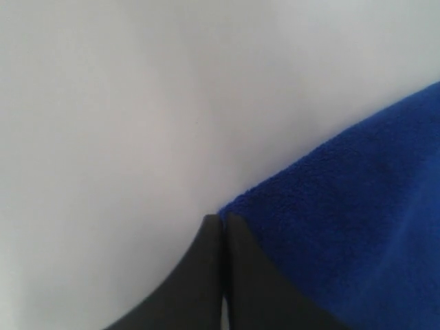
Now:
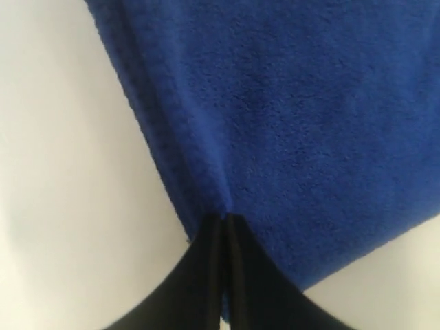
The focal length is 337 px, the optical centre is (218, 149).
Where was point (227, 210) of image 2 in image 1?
moved
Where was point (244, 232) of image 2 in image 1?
on the gripper
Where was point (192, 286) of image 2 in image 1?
on the gripper
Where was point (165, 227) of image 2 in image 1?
out of view
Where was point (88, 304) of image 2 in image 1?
out of view
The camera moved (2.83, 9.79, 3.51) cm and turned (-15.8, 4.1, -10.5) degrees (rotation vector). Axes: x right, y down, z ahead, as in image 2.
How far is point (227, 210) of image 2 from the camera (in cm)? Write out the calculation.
Same point in image 1: it moved, so can't triangulate
Estimated depth ~ 13.1 cm
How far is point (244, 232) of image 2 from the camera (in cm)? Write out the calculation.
Same point in image 1: it moves with the camera, so can't triangulate
Estimated depth ~ 10.0 cm
